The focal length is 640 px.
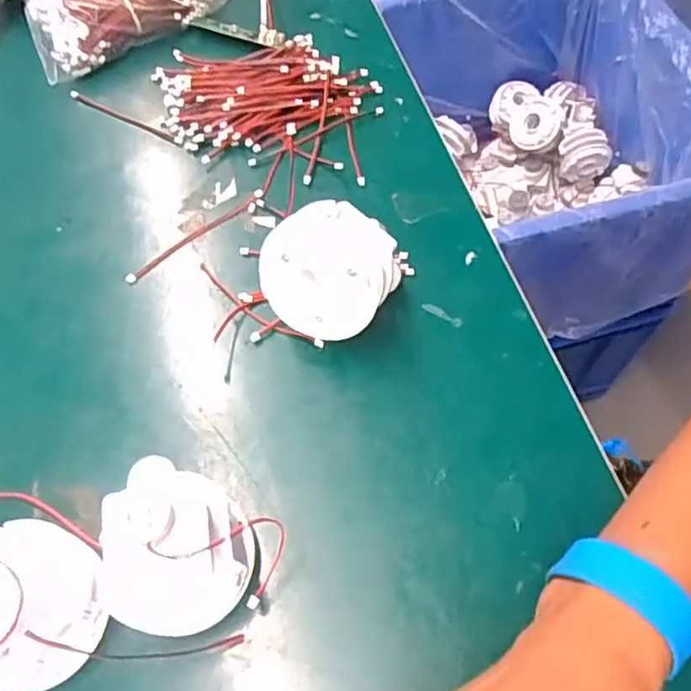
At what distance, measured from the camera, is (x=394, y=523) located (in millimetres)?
334

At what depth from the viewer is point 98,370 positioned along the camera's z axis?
383 mm

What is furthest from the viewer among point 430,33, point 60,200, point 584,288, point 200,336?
point 430,33

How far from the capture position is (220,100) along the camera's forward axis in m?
0.476

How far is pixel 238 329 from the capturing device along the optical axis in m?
0.393

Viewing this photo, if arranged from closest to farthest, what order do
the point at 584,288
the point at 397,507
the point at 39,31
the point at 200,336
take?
the point at 397,507
the point at 200,336
the point at 39,31
the point at 584,288

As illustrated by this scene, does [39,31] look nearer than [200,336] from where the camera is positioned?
No

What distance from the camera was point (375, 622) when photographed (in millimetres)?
311

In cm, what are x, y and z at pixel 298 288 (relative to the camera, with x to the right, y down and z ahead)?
(-2.5, -3.1, 35.3)

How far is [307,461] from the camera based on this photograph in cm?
35.1

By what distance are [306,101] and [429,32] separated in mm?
494

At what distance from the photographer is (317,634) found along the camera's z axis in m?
0.309

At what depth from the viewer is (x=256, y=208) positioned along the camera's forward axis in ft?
1.428

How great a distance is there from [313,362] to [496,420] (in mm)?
110

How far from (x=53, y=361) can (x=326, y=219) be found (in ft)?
0.616

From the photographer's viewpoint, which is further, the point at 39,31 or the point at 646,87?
the point at 646,87

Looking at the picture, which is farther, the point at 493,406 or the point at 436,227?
the point at 436,227

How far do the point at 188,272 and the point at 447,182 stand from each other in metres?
0.190

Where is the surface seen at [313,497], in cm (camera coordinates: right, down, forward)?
(-1.7, 8.1, 34.0)

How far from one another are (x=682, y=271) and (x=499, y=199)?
26.0 centimetres

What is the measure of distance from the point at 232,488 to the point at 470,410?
5.46 inches

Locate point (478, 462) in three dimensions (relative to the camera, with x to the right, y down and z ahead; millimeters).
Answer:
(71, 63, 346)

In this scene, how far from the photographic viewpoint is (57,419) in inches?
14.49
